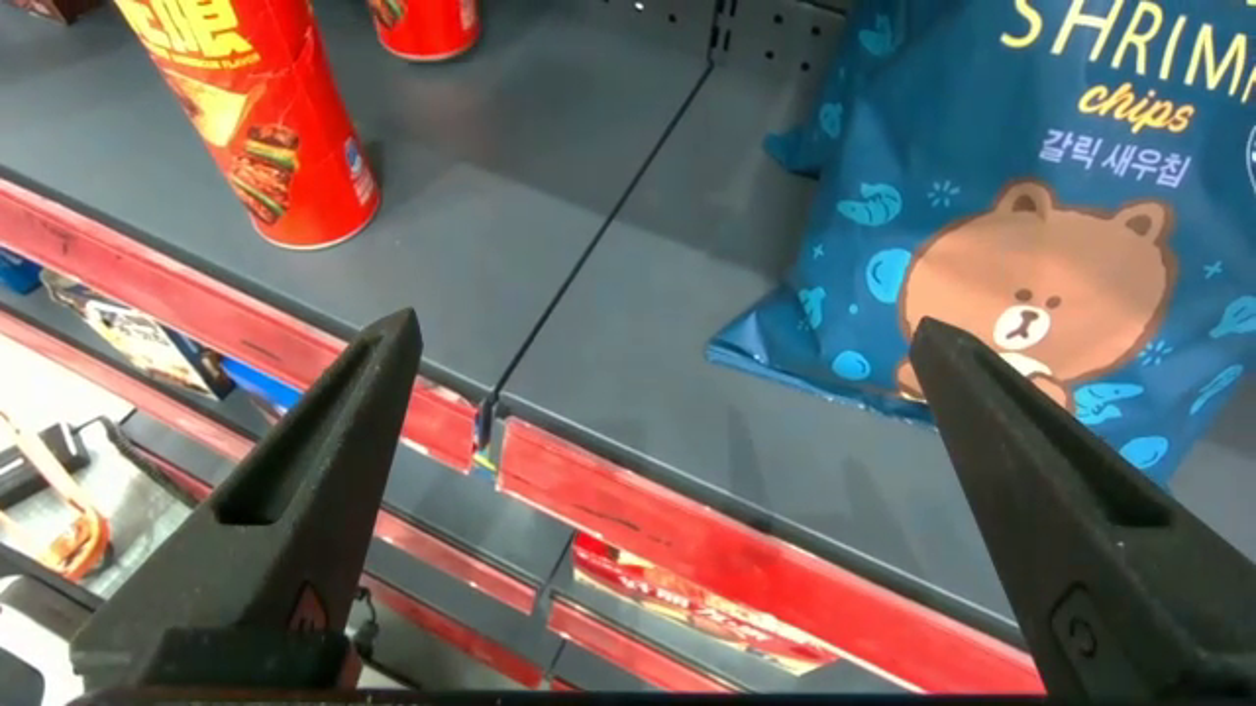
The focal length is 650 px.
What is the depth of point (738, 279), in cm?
34.0
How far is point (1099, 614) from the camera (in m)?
0.074
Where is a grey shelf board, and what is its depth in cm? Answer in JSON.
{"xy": [513, 134], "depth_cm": 39.0}
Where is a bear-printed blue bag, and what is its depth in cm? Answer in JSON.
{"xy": [1035, 204], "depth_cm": 21.9}
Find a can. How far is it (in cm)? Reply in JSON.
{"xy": [238, 55], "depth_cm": 25.4}
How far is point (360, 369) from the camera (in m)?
0.103
